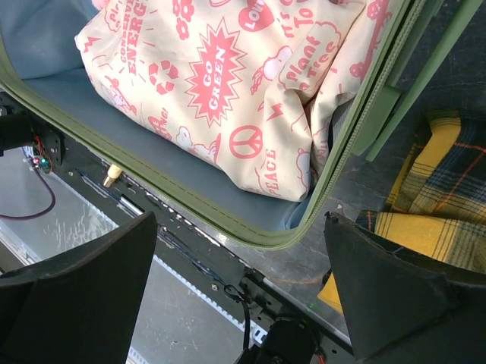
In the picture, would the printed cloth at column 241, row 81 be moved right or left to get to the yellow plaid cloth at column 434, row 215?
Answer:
Right.
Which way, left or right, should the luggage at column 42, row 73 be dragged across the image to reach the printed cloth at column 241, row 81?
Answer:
Right.
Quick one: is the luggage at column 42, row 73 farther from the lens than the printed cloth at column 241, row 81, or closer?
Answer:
Farther.
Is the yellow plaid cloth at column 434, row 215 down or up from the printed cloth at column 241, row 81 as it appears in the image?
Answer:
Down.
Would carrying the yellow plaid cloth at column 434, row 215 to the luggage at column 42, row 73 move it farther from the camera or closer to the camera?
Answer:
Farther.
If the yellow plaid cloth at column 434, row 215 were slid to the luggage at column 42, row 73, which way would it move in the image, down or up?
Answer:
Up.
